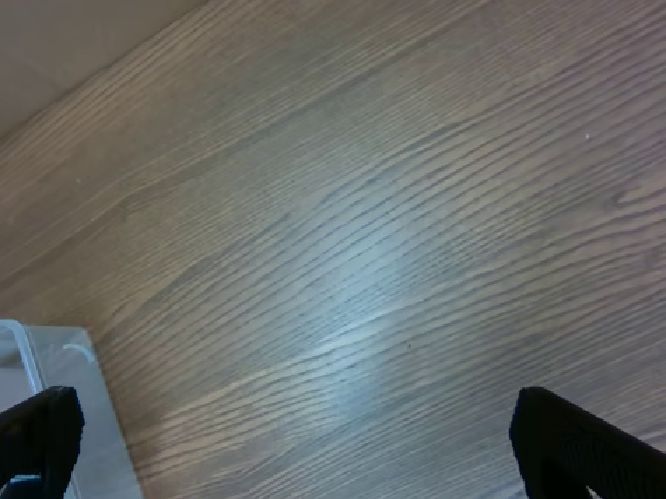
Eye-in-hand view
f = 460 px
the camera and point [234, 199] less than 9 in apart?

No

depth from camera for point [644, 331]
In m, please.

That's 0.369 m.

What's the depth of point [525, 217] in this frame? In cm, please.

39.3 cm or so.

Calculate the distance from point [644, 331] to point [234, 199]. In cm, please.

Around 36.0 cm, point to point.

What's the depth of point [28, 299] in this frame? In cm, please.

It's about 46.6 cm away.

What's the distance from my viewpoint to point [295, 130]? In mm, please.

It's about 437 mm away.

